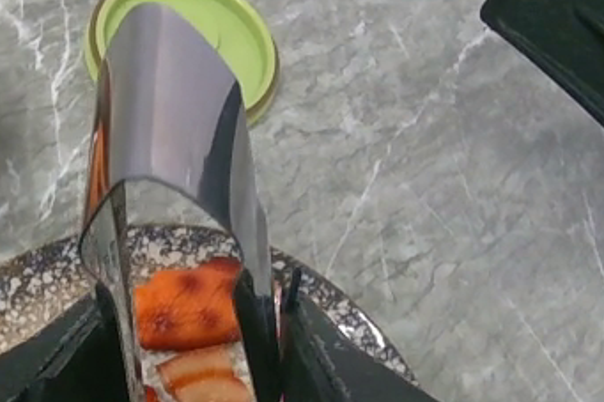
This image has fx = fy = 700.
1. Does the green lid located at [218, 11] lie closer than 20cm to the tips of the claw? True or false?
false
